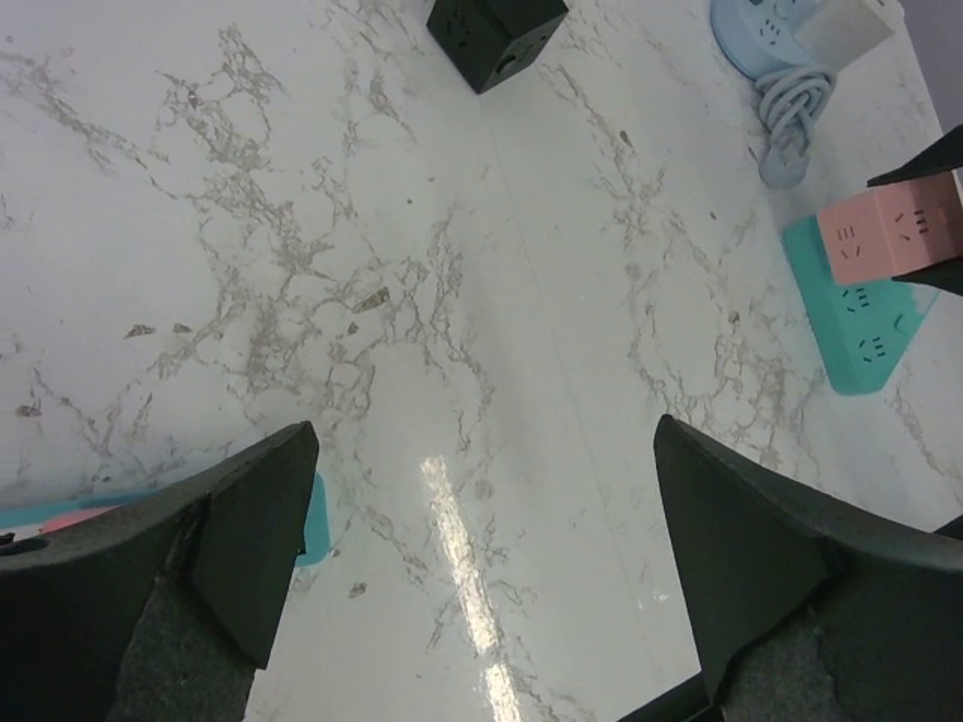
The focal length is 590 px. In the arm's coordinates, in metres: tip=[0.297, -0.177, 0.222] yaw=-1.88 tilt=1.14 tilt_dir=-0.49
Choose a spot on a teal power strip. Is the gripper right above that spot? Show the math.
Teal power strip: pixel (864, 324)
Where the gripper would land: (361, 471)
Gap right in the image ≈ 0.387 m
Gap up in the image ≈ 0.116 m
Image right, in the arm's axes = (cos(yaw), sin(yaw)) = (cos(-1.88), sin(-1.88)) = (-0.304, -0.953)
Image up, in the arm's axes = (-sin(yaw), cos(yaw)) = (0.953, -0.304)
Move = gap right * image right + gap up * image up = 0.387 * (-0.304, -0.953) + 0.116 * (0.953, -0.304) = (-0.007, -0.404) m
Target = tip + move = (0.297, -0.177) + (-0.007, -0.404) = (0.290, -0.581) m
Distance to move = sqrt((-0.007)^2 + (-0.404)^2) = 0.404 m
Lined up (within 0.02 m)? 0.404 >= 0.02, so no
